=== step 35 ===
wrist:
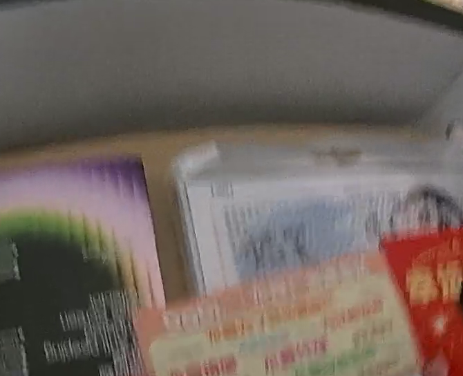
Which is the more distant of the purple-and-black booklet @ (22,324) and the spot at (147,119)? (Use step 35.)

The spot at (147,119)

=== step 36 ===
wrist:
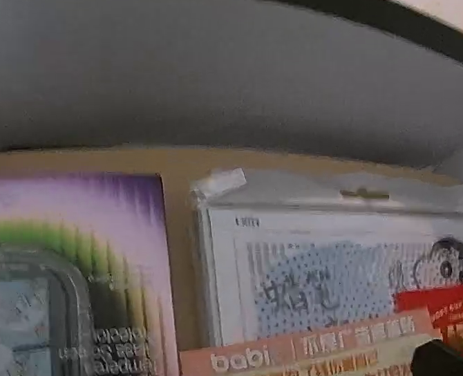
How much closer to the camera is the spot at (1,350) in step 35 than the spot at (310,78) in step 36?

2.0 inches

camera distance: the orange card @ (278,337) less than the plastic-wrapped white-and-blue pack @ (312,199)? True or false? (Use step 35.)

True

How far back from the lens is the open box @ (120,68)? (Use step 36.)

6.2 inches

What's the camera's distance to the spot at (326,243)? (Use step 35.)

7.1 inches

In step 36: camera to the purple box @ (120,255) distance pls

5.4 inches

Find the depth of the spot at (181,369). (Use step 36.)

5.0 inches

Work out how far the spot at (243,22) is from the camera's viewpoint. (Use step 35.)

7.2 inches

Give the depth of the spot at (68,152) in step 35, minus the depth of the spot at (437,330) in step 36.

1.4 inches

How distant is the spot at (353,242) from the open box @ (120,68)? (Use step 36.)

4.6 inches

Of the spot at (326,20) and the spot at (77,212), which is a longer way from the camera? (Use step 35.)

The spot at (326,20)

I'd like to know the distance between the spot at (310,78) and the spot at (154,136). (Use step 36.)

2.9 inches

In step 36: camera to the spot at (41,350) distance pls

4.3 inches

